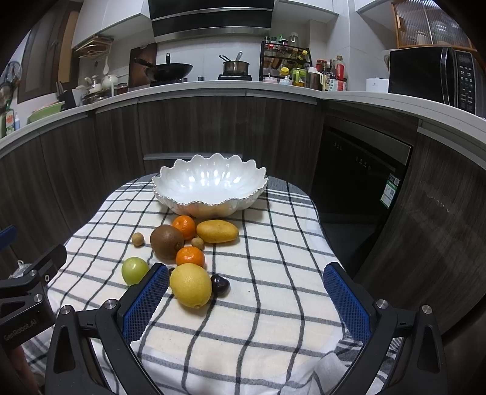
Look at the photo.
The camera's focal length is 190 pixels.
### open gripper how much for the mango at (213, 231)?
A) 4.3 centimetres B) 2.4 centimetres C) 7.4 centimetres
A

### Which of these two is further from the camera: the mango at (213, 231), the small dark fruit at (220, 283)?
A) the small dark fruit B) the mango
B

### Could you figure out which of the kiwi at (166, 238) and the white scalloped bowl at (215, 187) is farther away?
A) the white scalloped bowl B) the kiwi
A

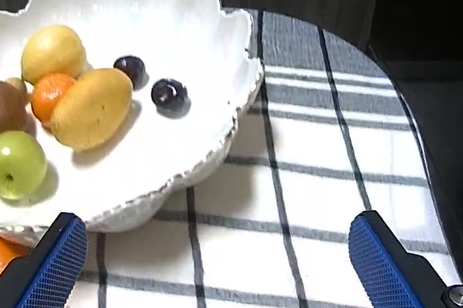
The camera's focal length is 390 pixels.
### Which of these two is further from the camera: the white scalloped bowl at (181, 32), the mango at (86, 117)?
A) the mango B) the white scalloped bowl
B

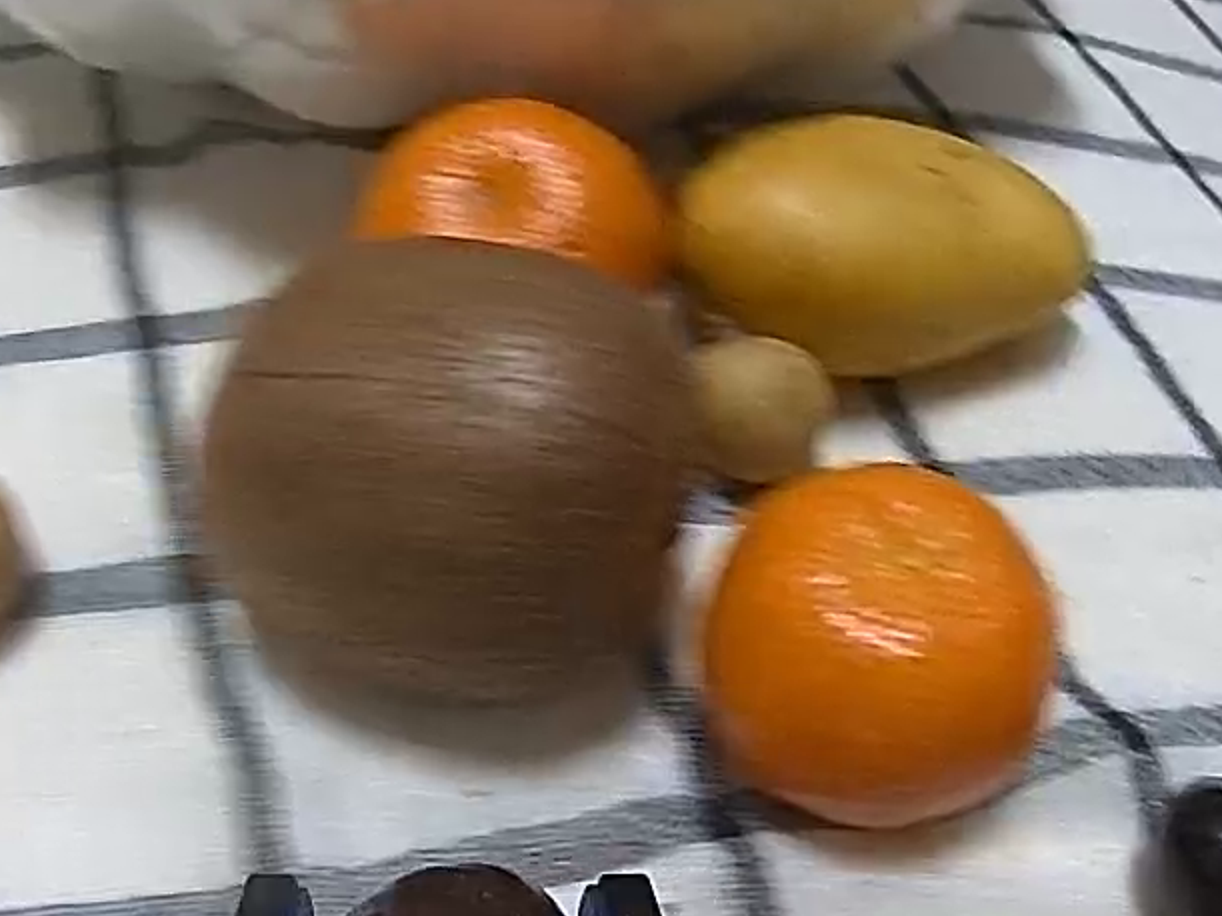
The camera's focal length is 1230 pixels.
### Which of these two is further from the camera: the yellow mango at (885, 247), the brown kiwi at (453, 437)?
A) the brown kiwi B) the yellow mango
B

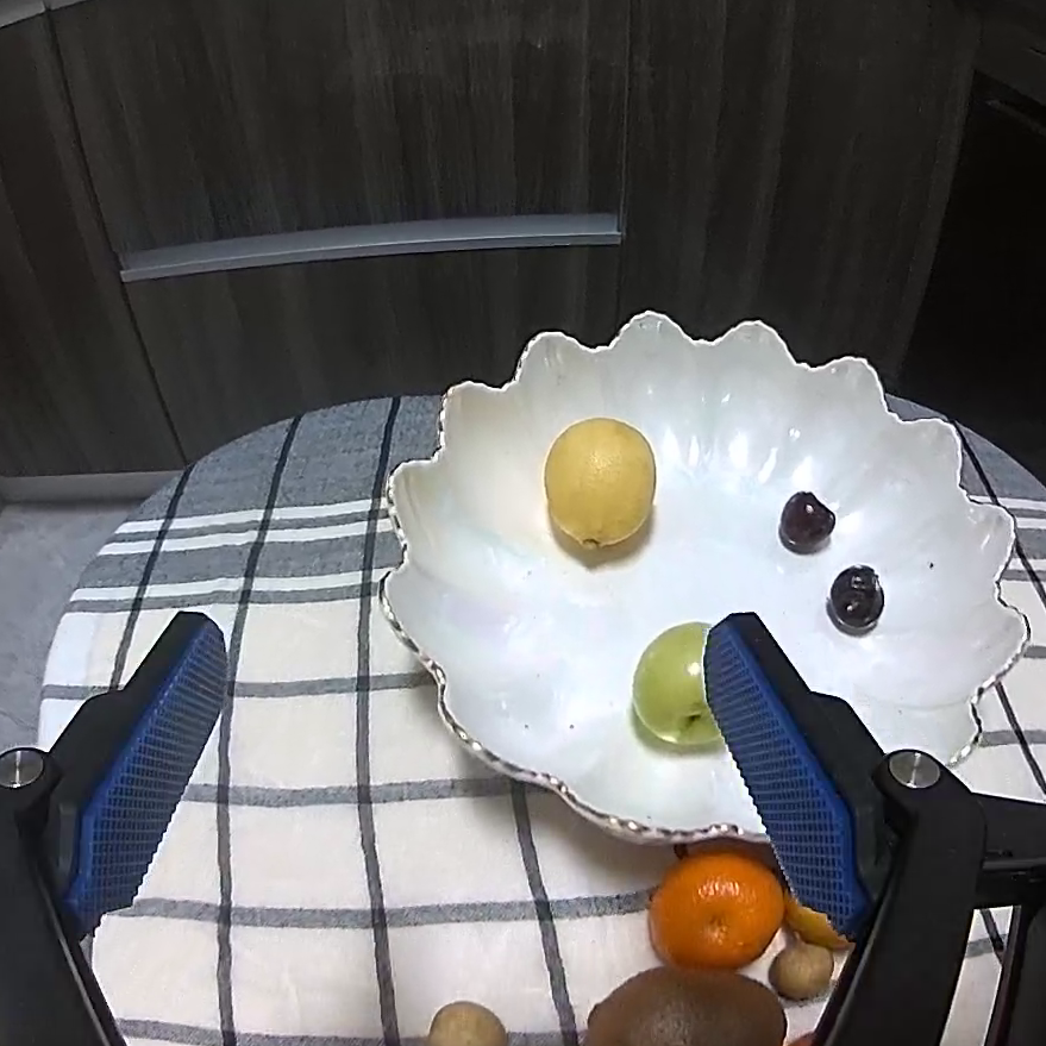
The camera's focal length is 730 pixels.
### Which of these two is further from the camera: the green fruit at (668, 680), the white scalloped bowl at (530, 637)?
A) the green fruit B) the white scalloped bowl
B

